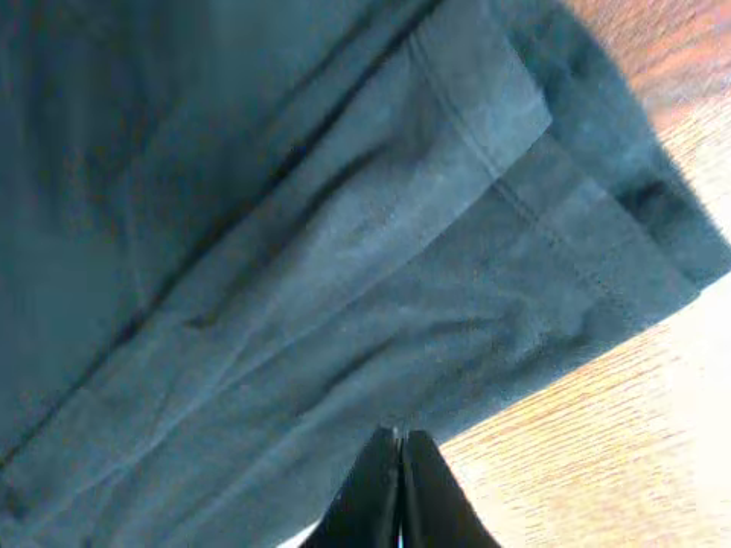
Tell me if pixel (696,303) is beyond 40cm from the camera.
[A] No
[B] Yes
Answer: A
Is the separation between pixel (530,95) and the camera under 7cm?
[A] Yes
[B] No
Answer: B
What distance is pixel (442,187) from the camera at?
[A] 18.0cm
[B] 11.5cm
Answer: A
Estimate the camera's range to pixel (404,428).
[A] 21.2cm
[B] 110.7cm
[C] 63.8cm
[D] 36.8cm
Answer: A
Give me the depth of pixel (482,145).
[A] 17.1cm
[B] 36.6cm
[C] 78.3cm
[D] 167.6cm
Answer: A
